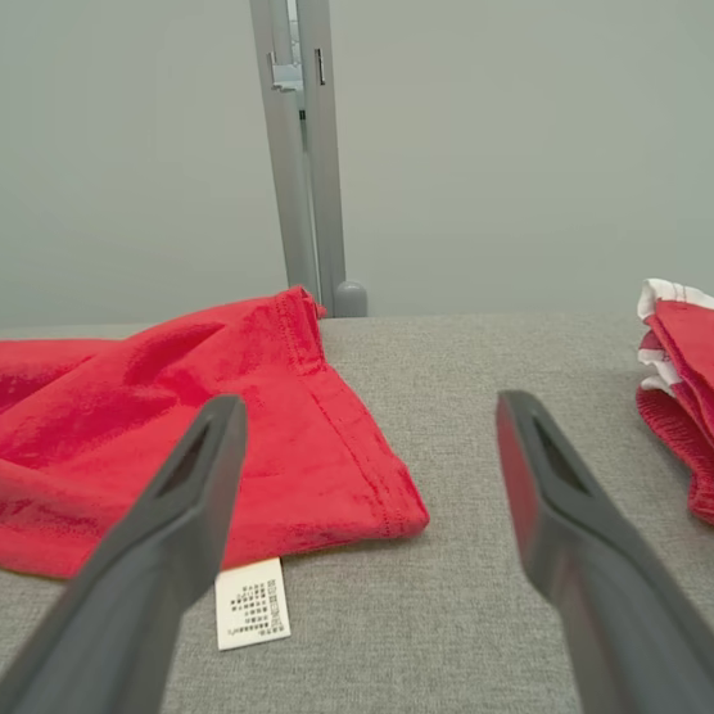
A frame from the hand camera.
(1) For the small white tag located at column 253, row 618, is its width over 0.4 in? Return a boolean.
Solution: True
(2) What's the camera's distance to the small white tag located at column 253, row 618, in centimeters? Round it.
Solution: 23 cm
